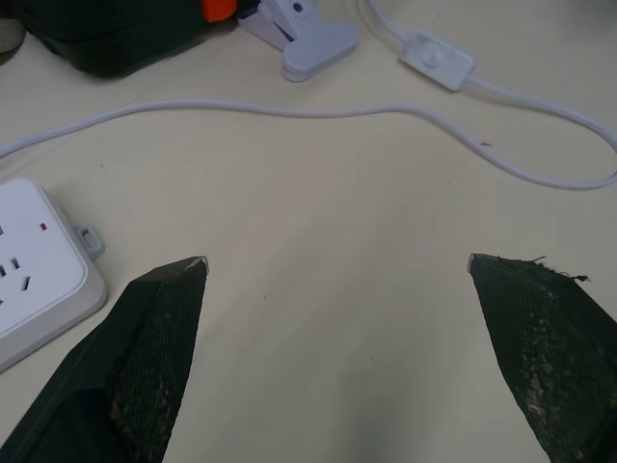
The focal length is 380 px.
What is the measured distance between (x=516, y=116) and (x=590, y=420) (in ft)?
0.85

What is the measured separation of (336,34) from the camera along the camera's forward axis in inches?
11.74

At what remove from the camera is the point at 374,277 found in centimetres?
20.0

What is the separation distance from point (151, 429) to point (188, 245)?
15.1 cm

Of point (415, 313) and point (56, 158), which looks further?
point (56, 158)

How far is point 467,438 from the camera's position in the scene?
0.15 metres

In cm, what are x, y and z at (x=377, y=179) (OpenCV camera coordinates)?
(4.3, -3.3, 23.7)

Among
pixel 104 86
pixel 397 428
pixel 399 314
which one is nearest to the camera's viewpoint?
pixel 397 428

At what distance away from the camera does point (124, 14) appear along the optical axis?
0.27 meters

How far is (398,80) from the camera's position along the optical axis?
0.961 ft

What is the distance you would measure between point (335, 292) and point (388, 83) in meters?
0.18

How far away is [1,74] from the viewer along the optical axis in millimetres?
298

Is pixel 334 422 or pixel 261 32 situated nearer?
pixel 334 422

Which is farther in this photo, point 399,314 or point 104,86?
point 104,86

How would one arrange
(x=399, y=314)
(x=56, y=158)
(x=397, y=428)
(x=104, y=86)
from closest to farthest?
(x=397, y=428)
(x=399, y=314)
(x=56, y=158)
(x=104, y=86)

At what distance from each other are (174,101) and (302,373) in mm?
212

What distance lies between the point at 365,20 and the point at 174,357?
35.2 centimetres

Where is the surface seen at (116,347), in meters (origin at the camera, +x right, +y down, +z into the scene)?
(-0.031, 0.018, 0.061)

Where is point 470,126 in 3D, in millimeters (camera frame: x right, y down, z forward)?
(113, -75, 264)

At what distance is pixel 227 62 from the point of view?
30.7cm

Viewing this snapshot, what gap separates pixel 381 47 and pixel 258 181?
175mm

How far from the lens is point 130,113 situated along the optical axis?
0.889 ft

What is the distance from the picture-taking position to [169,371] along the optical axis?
0.246ft
